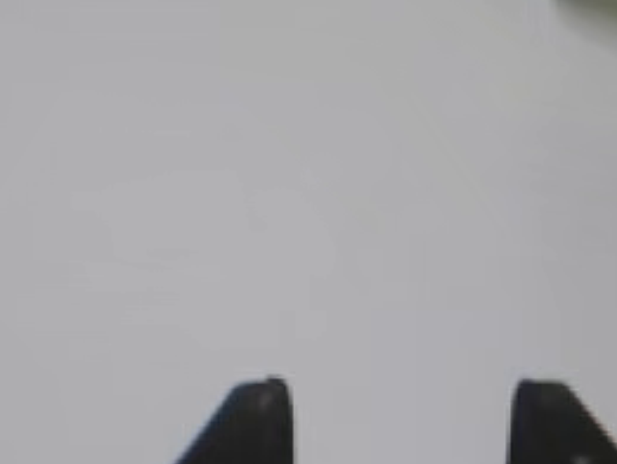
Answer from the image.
the surface at <563, 22> distance from lens: 53.0 centimeters
relative depth the surface at <152, 98> wrt the surface at <176, 429>: 10.3 centimeters
deeper object, the surface at <542, 337> vs the surface at <462, 34>: The surface at <462, 34>
the surface at <79, 330> camera depth: 42.3 centimeters
depth to the surface at <15, 372>: 41.3 centimeters
3D dist the surface at <462, 34> to the surface at <79, 330>: 22.2 centimeters
